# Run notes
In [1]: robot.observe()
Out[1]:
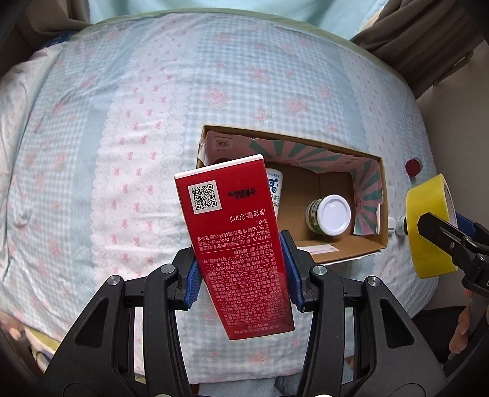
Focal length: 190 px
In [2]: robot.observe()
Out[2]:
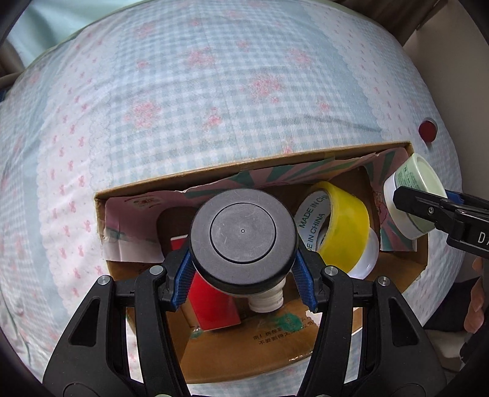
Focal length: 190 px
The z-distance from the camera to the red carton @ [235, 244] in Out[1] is 8.1 cm.
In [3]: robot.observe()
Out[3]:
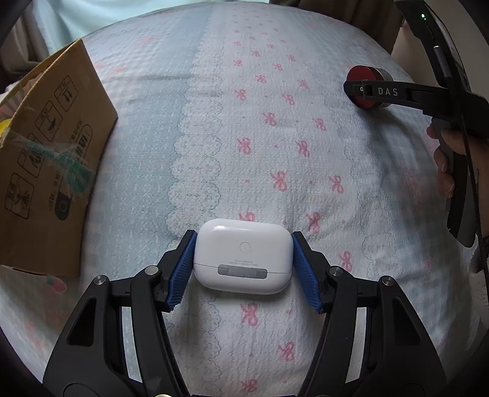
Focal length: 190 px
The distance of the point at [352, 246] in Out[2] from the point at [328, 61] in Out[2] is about 32.0 cm.
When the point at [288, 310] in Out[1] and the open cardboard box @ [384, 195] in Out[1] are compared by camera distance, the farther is the open cardboard box @ [384, 195] in Out[1].
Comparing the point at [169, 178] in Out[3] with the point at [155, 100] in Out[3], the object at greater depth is the point at [155, 100] in Out[3].
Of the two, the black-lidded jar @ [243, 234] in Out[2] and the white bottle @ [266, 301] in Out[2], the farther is the white bottle.
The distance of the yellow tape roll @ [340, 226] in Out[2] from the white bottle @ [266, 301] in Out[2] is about 10.3 cm.
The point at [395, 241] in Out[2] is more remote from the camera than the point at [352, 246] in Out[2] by 6.1 cm.
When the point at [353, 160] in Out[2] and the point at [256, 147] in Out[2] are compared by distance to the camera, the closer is the point at [353, 160] in Out[2].
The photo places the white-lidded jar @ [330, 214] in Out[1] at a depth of 28.9 cm.
